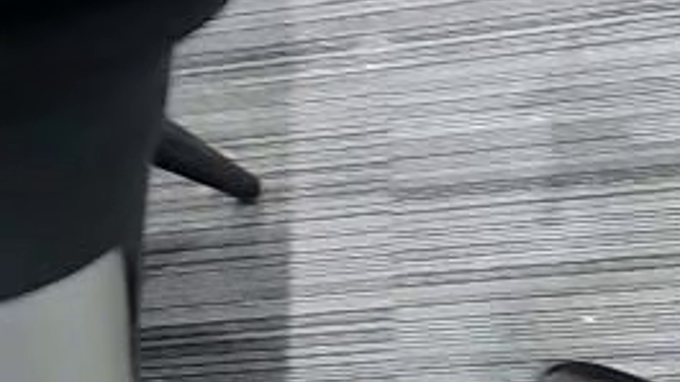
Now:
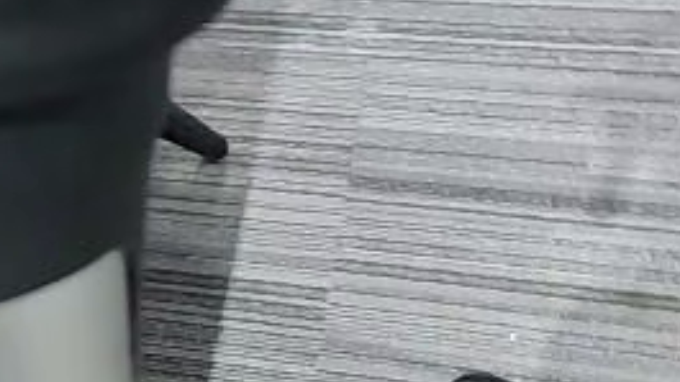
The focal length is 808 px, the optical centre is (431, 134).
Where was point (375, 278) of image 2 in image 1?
[438, 287]
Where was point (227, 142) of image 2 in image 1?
[259, 179]
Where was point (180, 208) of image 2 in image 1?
[225, 256]
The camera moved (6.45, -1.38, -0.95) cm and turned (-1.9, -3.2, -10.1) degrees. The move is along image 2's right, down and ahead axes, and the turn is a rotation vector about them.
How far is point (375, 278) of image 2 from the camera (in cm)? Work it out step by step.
Match in image 1: (438, 287)
Lens distortion: small
With the camera's turn undone = (438, 287) rotated by (1.9, 3.2, 10.1) degrees = (458, 263)
Shift in x = 458 − 375 = 83 px
Pixels from centre = 458 − 431 = 27 px
Depth = (focal length × move right − pixels from centre × move ahead) / shift = (808 × 6.45 − 27 × (-0.95)) / 83 = (5211.6 − (-25.65)) / 83 = 5237.25 / 83 = 63.1 cm
